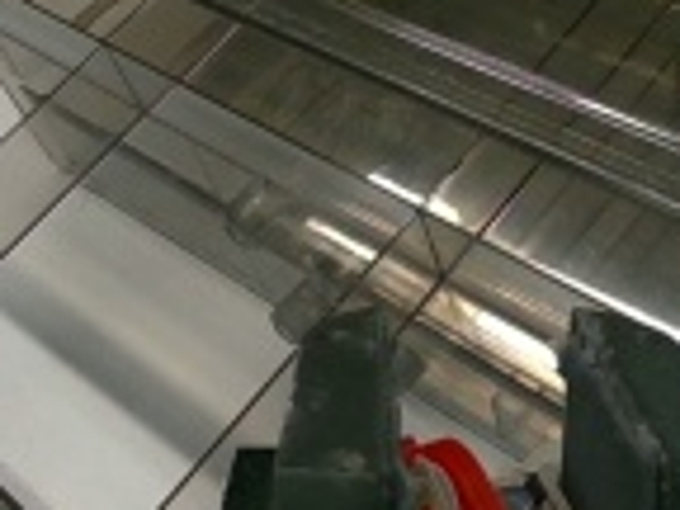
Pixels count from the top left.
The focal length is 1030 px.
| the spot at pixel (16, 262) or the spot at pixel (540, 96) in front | spot at pixel (540, 96) |
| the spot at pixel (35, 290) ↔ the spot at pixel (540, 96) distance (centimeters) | 18.0 |
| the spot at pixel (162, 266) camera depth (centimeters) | 27.0 |
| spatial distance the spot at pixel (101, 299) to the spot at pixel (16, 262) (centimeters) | 3.1 |
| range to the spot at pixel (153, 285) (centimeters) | 26.7 |
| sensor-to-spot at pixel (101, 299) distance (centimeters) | 26.8 |
